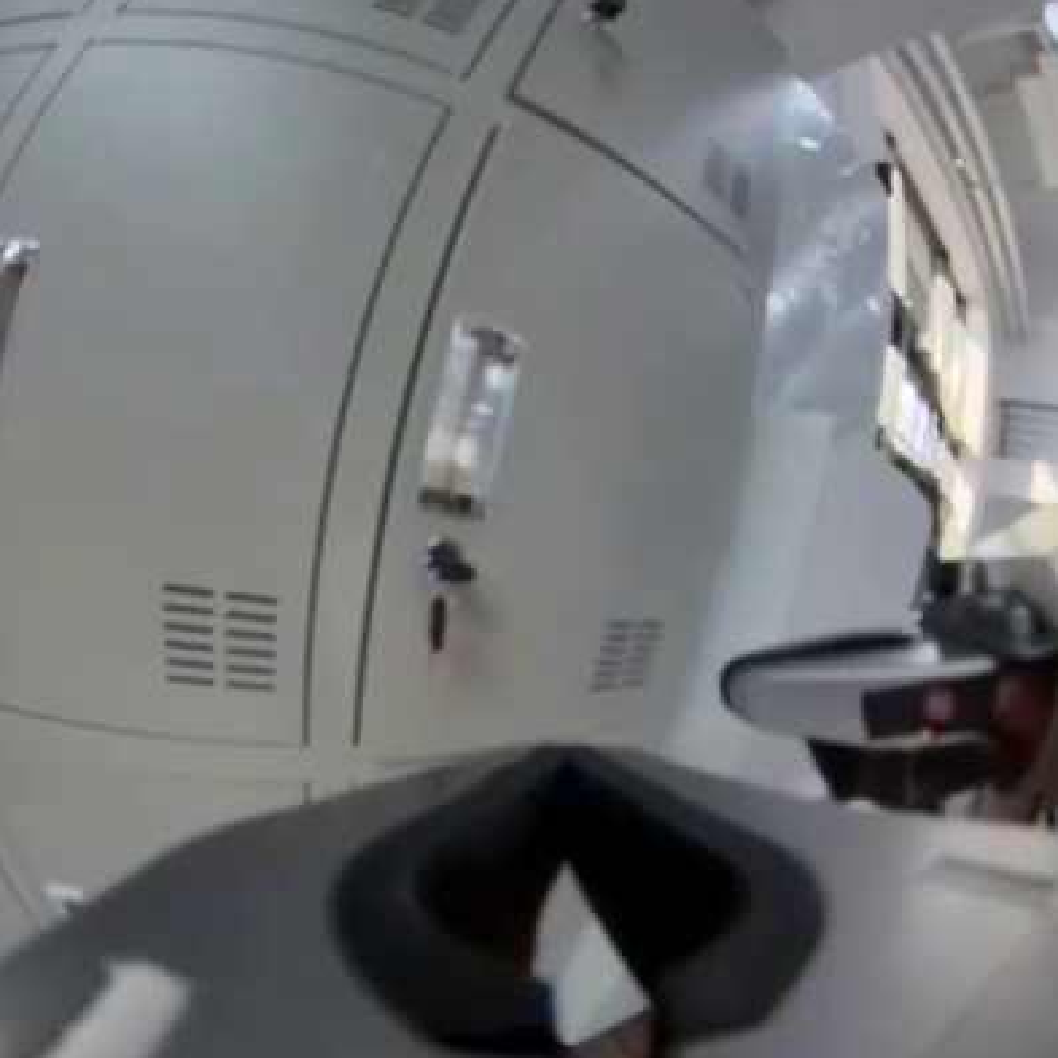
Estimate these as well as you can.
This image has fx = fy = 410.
Give the depth of the metal handle at (469, 421) relative to the camera. Use a full sentence. The metal handle at (469, 421) lies at roughly 22.5 centimeters from the camera.
How wide is the metal handle at (469, 421), for grasping purposes? Use a full sentence. Edge to edge, the metal handle at (469, 421) spans 4.4 centimeters.
